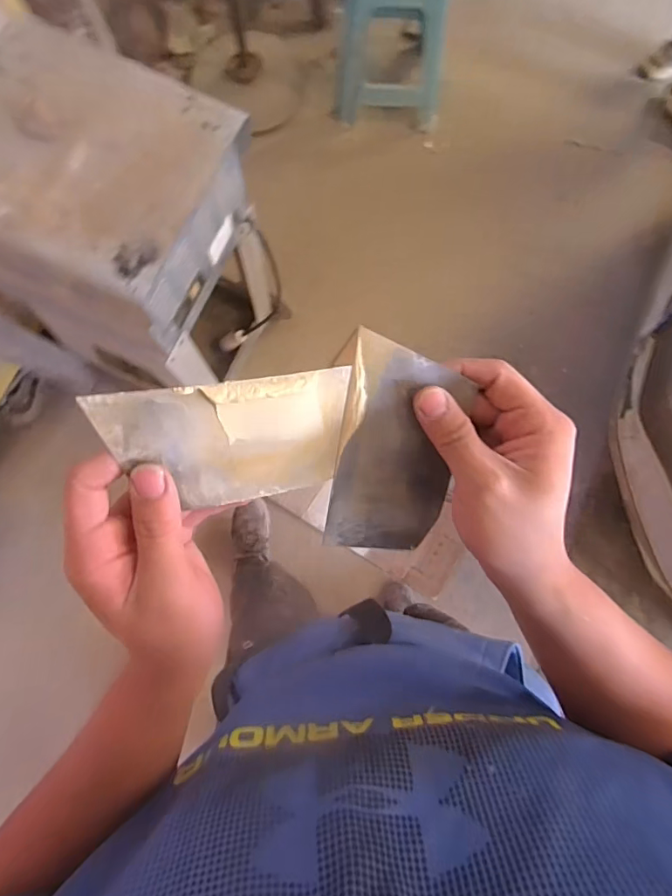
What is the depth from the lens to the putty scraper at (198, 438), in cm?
26.8
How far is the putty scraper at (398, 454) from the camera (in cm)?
30.8
